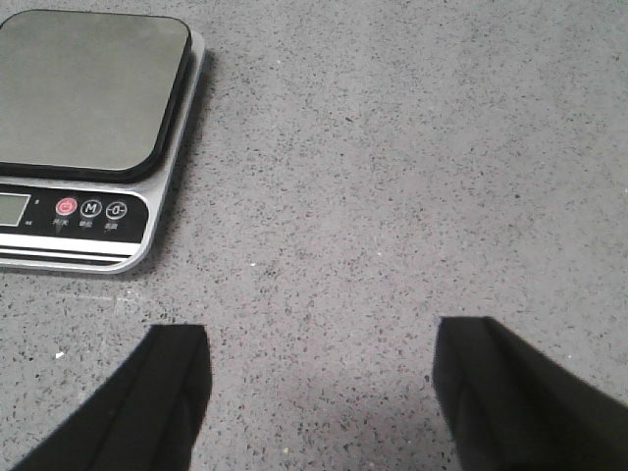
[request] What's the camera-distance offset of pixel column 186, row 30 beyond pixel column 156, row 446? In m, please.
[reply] 0.275 m
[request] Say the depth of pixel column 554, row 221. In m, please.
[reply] 0.311 m
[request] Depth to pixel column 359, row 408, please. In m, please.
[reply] 0.247 m
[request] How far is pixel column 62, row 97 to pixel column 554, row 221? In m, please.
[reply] 0.323 m
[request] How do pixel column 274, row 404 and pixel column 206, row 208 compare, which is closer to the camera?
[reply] Pixel column 274, row 404
